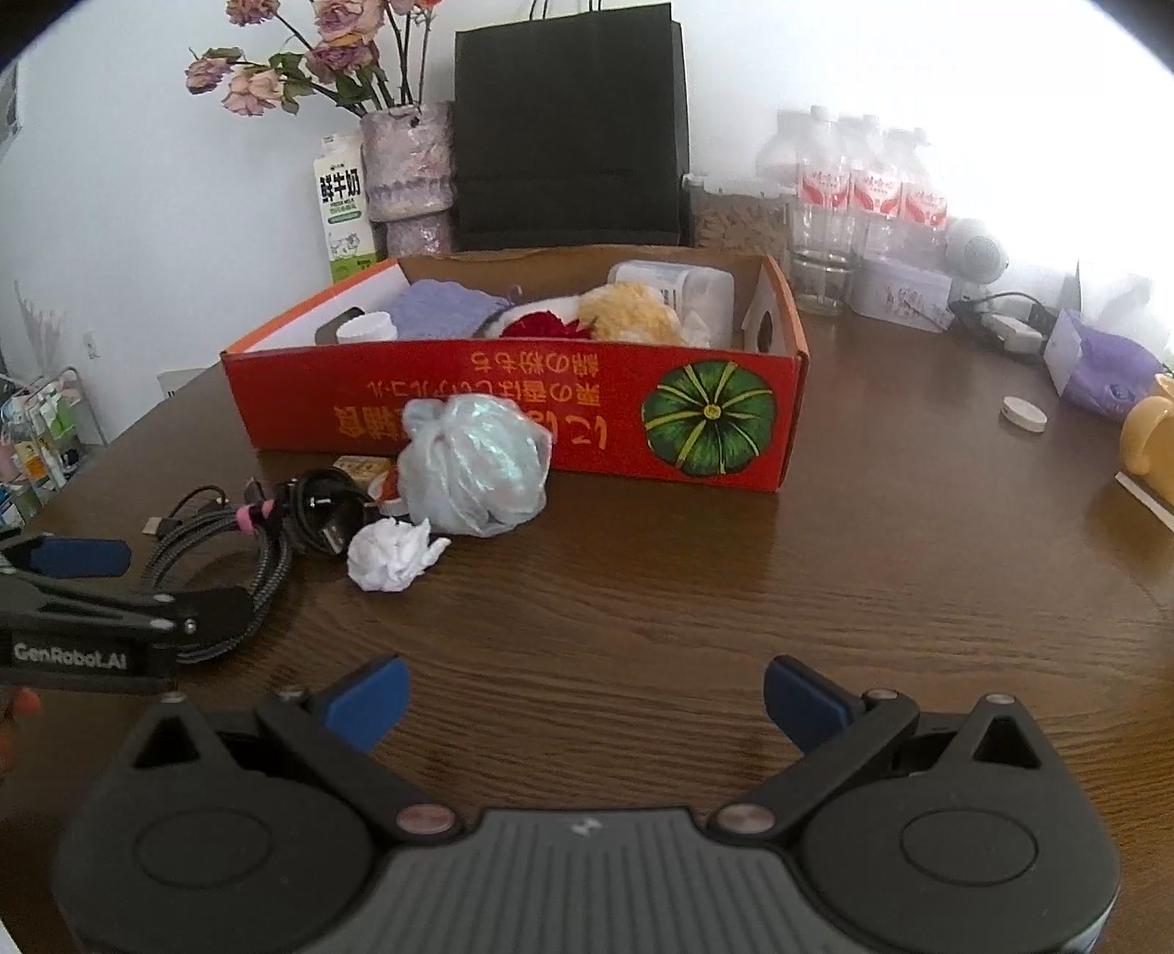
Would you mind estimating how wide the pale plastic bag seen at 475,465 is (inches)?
Approximately 2.4 inches.

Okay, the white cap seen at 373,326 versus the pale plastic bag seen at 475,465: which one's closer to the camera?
The pale plastic bag is nearer.

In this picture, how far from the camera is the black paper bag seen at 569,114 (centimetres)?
45.0 centimetres, roughly.

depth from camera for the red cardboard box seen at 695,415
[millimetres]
About 233 millimetres from the camera.

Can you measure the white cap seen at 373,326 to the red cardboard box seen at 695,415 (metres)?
approx 0.218 metres

